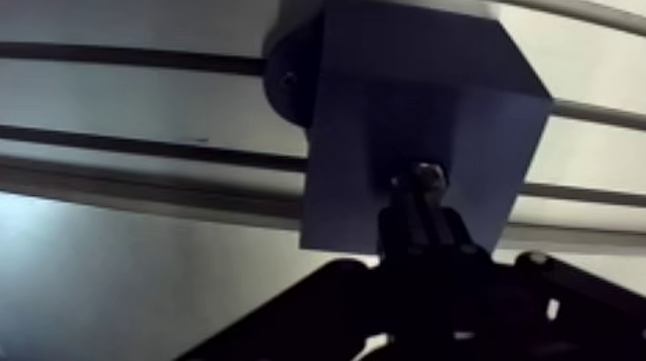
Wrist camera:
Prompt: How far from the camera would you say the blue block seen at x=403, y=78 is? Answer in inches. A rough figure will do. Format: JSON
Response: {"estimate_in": 6}

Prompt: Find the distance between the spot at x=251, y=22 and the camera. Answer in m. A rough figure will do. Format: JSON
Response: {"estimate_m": 0.21}

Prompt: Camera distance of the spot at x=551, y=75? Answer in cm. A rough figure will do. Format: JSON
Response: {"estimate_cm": 22}

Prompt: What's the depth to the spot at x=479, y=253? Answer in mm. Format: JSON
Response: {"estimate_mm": 136}

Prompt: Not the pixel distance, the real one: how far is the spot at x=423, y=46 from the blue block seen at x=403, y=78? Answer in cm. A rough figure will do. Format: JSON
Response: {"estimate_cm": 3}

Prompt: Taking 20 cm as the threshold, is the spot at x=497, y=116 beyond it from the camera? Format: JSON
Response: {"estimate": false}

